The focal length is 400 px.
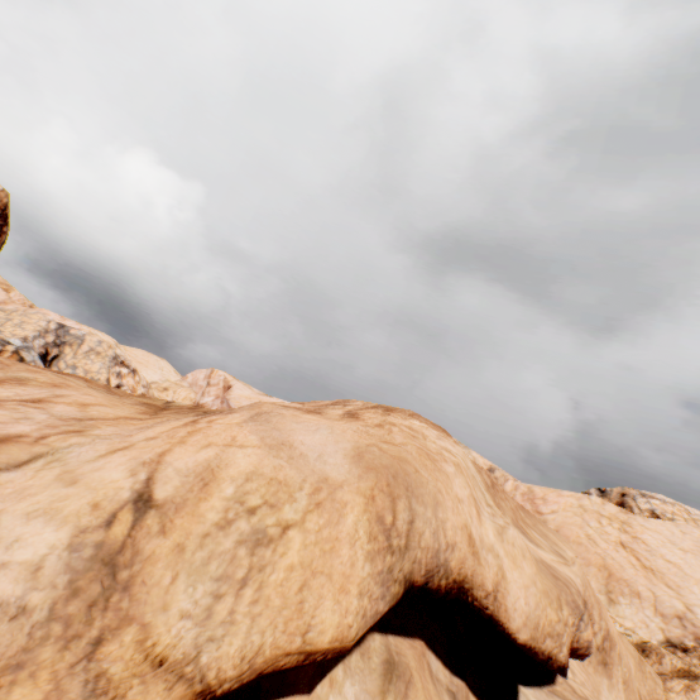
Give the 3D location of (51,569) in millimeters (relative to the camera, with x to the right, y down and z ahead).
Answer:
(-2281, 1668, 3034)

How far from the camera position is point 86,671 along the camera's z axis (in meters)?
2.83

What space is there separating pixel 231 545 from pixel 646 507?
89105 mm

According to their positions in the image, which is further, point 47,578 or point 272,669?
point 272,669

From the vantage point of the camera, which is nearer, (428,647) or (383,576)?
(383,576)

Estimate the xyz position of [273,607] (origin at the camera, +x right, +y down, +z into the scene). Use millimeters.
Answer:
(-684, 2257, 3616)

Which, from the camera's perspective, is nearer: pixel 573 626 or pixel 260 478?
pixel 260 478

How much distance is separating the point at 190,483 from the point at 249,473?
616 mm

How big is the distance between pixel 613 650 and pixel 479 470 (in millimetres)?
5926

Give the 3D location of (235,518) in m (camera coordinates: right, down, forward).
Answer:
(-1.10, 1.60, 3.86)

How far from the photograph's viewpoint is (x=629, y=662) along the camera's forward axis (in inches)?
422

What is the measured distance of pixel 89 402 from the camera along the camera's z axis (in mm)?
6033

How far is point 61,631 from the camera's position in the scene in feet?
9.37

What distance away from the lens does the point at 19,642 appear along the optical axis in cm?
273

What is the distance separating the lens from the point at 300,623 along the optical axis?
369 centimetres

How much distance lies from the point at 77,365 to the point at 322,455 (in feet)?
117

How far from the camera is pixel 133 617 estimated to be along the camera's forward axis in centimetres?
310

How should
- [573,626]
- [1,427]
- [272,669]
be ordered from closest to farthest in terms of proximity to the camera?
[272,669] → [1,427] → [573,626]

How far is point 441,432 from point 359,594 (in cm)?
395

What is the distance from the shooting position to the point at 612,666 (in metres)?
9.74

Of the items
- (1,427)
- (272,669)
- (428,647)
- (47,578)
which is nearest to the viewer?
(47,578)

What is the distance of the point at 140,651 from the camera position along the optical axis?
3.03m

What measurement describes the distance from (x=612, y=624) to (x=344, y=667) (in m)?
9.20
